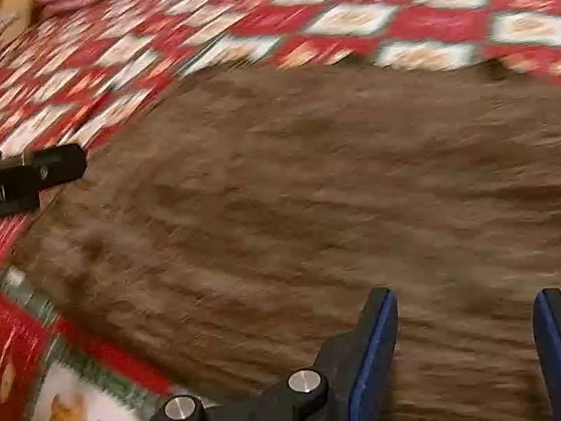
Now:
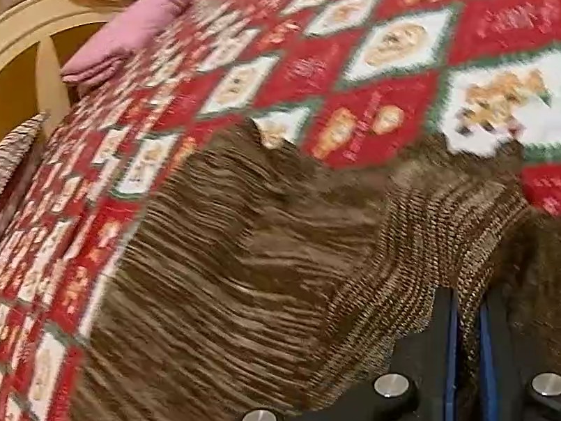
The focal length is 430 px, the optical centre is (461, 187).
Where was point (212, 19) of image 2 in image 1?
out of view
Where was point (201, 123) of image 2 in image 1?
[314, 37]
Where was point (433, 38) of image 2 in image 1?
out of view
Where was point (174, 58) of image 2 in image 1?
out of view
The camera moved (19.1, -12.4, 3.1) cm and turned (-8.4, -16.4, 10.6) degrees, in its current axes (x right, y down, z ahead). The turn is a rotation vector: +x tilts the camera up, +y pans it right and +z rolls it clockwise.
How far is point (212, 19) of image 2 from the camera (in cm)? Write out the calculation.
In image 1: out of view, so can't triangulate
Depth by eye ≈ 72.3 cm
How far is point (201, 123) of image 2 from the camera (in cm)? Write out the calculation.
In image 1: (314, 37)
Lens distortion: too large to triangulate
Depth by eye ≈ 36.0 cm
